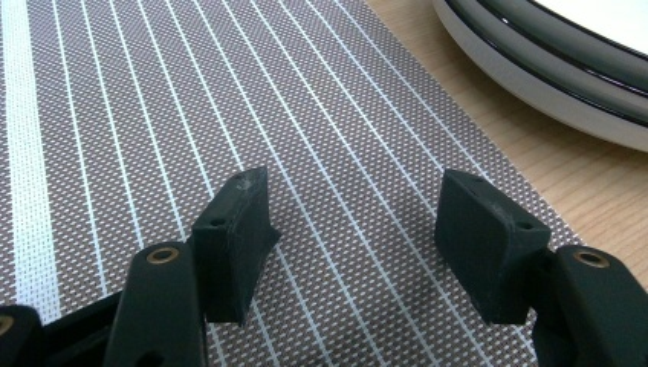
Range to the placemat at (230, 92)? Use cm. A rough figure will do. 14cm
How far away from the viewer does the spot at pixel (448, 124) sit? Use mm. 130mm
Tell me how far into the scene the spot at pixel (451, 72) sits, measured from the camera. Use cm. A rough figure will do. 14cm
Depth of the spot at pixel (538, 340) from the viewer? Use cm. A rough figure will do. 6cm
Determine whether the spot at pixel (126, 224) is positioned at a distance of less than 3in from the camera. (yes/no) no
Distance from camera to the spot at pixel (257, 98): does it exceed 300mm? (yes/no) no
